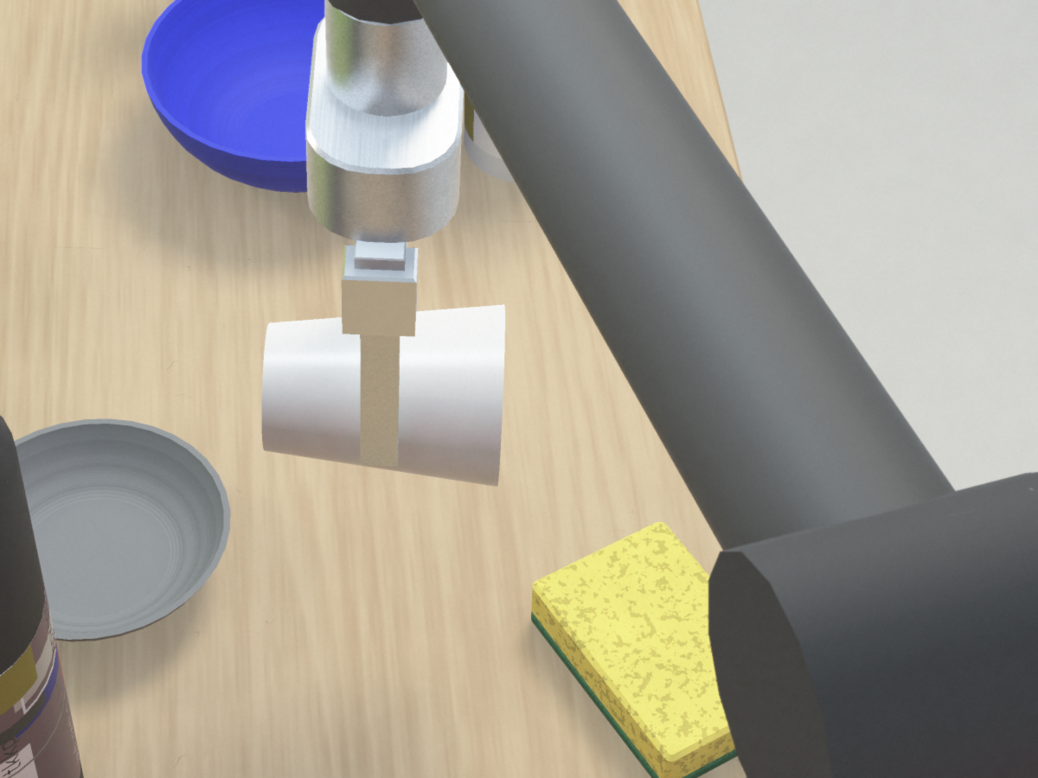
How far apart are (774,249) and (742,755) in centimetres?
11.9

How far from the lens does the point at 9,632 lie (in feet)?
2.788

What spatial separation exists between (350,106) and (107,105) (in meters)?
0.502

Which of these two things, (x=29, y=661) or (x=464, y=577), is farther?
(x=464, y=577)

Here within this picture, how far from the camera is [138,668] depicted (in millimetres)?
1049

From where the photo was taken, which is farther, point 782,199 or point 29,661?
point 782,199

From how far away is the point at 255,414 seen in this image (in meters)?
1.149

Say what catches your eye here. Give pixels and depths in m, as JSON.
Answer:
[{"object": "bowl", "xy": [120, 523], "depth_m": 1.098}]

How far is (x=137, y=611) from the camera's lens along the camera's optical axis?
1062mm

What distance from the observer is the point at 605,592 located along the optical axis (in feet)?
3.443

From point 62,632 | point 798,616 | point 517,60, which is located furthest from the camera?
point 62,632

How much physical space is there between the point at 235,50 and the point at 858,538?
896mm

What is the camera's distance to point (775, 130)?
2.326m

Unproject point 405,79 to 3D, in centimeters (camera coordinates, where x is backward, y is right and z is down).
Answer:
(-80.9, -3.8, -10.5)

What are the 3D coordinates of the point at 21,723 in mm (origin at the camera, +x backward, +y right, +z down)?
(-887, -184, 124)

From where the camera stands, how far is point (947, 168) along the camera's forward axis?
2.296 meters

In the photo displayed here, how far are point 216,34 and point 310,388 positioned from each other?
407 mm

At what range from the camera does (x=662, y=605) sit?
104.5cm
